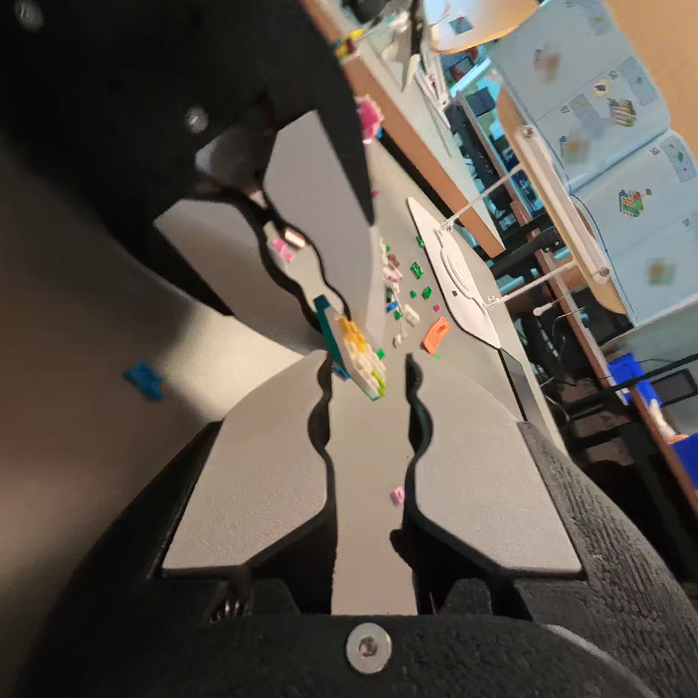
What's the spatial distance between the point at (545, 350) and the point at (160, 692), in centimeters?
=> 298.9 centimeters
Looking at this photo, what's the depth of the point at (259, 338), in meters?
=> 0.211 meters
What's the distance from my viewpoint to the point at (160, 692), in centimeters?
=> 4.3 centimeters
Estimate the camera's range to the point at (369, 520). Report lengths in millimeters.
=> 203 millimeters
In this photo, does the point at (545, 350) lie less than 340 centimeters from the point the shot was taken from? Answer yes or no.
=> Yes
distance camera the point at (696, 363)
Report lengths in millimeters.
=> 3082 millimeters
